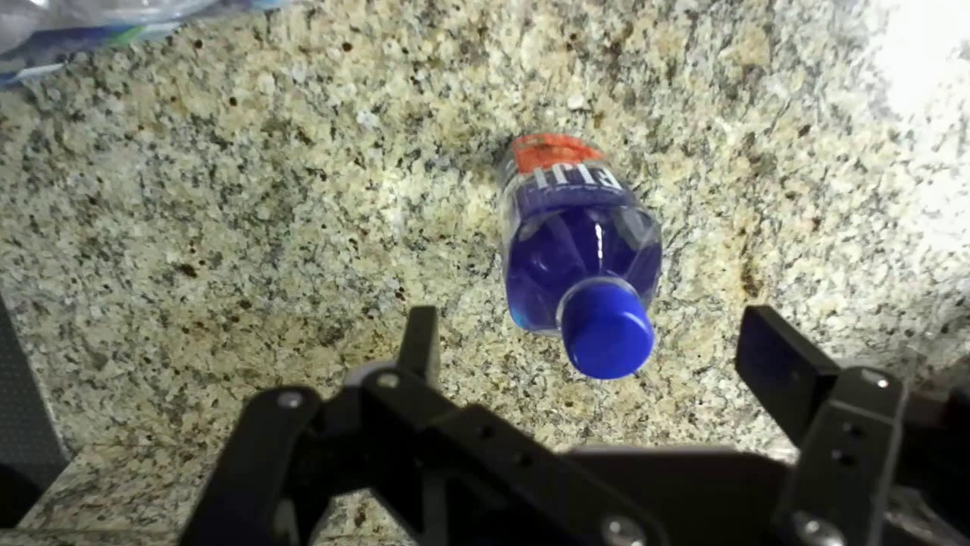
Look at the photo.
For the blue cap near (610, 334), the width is 2.9 cm.
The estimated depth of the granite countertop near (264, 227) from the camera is 35.7 cm.
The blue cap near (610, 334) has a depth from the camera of 18.6 cm.
